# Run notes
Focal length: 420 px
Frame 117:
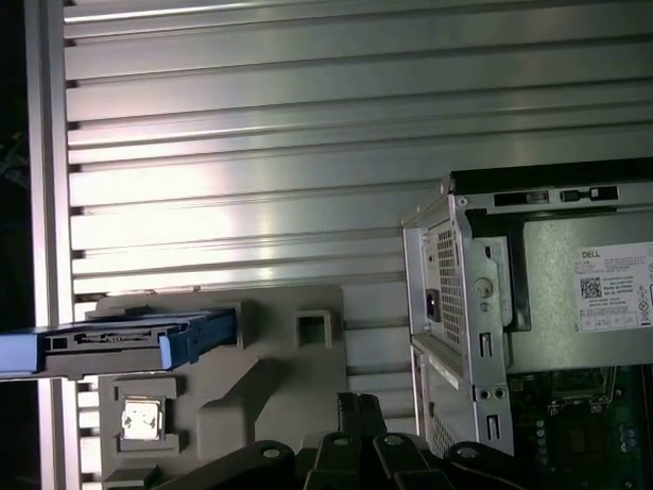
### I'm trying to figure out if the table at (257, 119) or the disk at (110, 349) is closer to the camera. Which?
The disk.

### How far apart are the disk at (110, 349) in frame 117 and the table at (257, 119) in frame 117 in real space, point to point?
23.9 cm.

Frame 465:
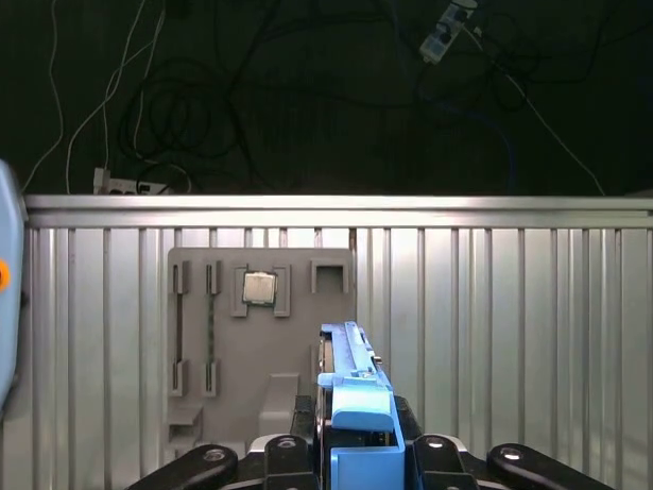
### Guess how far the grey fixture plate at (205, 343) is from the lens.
46.3 cm.

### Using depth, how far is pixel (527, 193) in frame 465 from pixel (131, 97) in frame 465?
127.9 cm.

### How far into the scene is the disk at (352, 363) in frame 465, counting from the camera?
16.8 cm.

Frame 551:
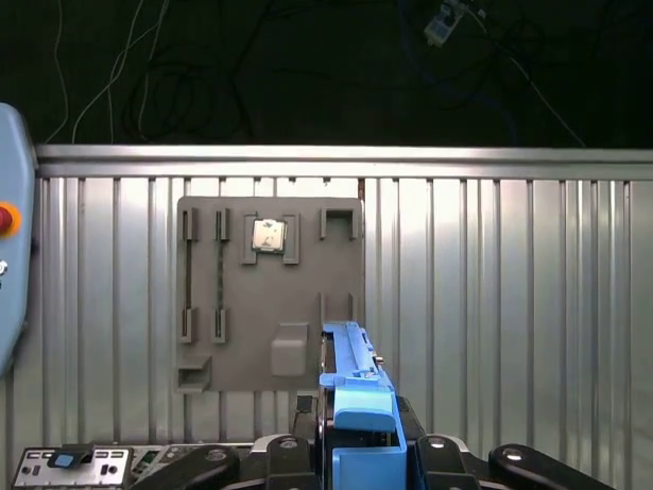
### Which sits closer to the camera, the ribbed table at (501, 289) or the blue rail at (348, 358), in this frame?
The blue rail.

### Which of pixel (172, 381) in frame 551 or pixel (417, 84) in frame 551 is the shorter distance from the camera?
Pixel (172, 381) in frame 551.

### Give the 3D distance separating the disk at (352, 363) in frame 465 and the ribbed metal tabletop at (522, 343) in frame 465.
39.2 cm.

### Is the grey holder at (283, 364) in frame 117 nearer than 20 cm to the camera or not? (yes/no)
No.

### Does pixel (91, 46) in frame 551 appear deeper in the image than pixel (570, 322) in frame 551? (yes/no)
Yes.

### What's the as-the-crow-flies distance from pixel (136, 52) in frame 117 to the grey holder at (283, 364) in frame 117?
31.5 cm.

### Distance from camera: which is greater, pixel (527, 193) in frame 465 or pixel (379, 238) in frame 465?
Pixel (527, 193) in frame 465.

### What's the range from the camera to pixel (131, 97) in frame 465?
129.2 cm.

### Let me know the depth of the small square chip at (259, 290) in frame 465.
45.6 cm.

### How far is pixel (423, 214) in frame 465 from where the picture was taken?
48.8 cm.

